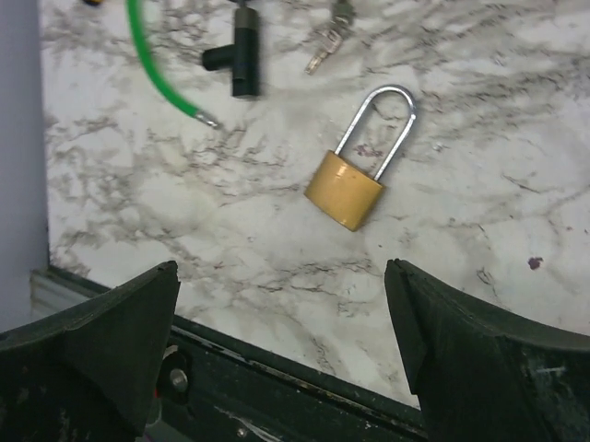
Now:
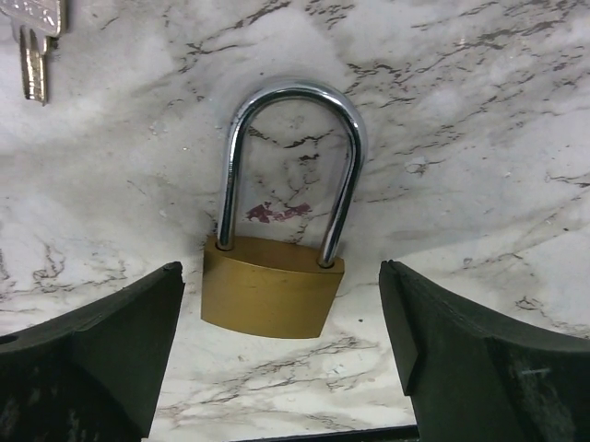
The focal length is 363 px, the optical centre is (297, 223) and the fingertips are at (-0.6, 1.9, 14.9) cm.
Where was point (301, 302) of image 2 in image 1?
[355, 196]
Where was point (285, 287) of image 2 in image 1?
[352, 182]
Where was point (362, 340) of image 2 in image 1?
[375, 266]
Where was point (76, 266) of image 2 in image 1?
[267, 152]
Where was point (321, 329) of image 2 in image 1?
[356, 225]
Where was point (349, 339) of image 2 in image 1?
[368, 261]
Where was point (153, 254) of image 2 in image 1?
[303, 156]
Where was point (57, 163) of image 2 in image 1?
[296, 99]
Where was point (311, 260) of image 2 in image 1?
[371, 177]
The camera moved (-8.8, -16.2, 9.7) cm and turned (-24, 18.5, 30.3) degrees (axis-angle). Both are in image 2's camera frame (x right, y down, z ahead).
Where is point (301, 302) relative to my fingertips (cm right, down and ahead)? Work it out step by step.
In image 1: (355, 196)
Lens distortion: small
Corrected for the turn = (355, 196) rotated by (24, -18.5, -30.3) degrees = (171, 36)
Disparity in y = 36 - 302 = -266 px
Pixels from centre = 36 - 223 = -187 px
Depth = (focal length · move down - pixels from centre · move ahead) / disparity = (363 · (-16.2) - (-187) · 9.7) / (-266) = (-5880.6 - (-1813.9)) / (-266) = -4066.7 / (-266) = 15.3 cm
Right of the camera = (x - centre x) · depth / focal length = (301 - 297) · 15.3 / 363 = 0.2 cm
Down from the camera = (y - centre y) · depth / focal length = (302 - 223) · 15.3 / 363 = 3.3 cm
From the fingertips = (right, down, depth) - fingertips = (0.2, 3.3, 15.3) - (-0.6, 1.9, 14.9) = (0.8, 1.4, 0.4) cm
Between the fingers? maybe
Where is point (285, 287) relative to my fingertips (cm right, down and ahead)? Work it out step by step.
In image 1: (352, 182)
Lens distortion: small
Corrected for the turn = (352, 182) rotated by (24, -18.5, -30.3) degrees = (158, 20)
Disparity in y = 20 - 287 = -267 px
Pixels from centre = 20 - 223 = -203 px
Depth = (focal length · move down - pixels from centre · move ahead) / disparity = (363 · (-16.2) - (-203) · 9.7) / (-267) = (-5880.6 - (-1969.1)) / (-267) = -3911.5 / (-267) = 14.6 cm
Right of the camera = (x - centre x) · depth / focal length = (285 - 297) · 14.6 / 363 = -0.5 cm
Down from the camera = (y - centre y) · depth / focal length = (287 - 223) · 14.6 / 363 = 2.6 cm
From the fingertips = (right, down, depth) - fingertips = (-0.5, 2.6, 14.6) - (-0.6, 1.9, 14.9) = (0.1, 0.7, -0.3) cm
Between the fingers? yes
